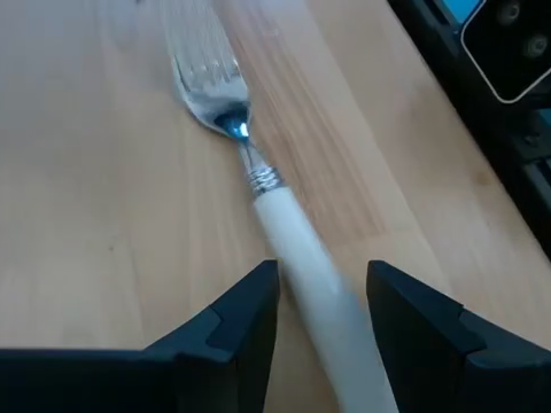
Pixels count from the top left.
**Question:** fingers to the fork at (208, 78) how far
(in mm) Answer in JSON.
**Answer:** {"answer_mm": 81}

